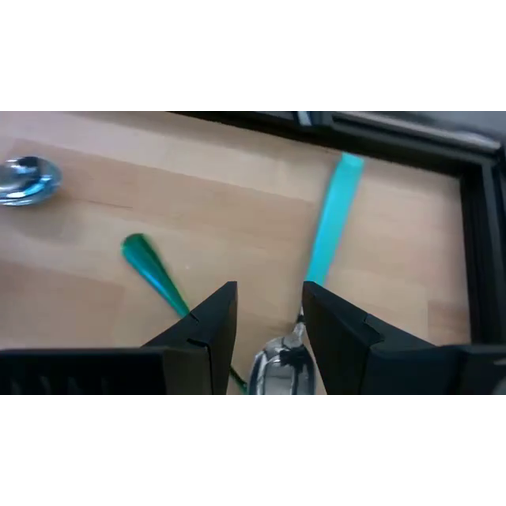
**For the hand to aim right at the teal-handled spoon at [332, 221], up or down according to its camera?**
Up.

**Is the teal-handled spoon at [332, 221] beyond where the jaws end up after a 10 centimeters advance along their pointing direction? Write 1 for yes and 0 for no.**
0

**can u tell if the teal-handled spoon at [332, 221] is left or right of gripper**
Right.

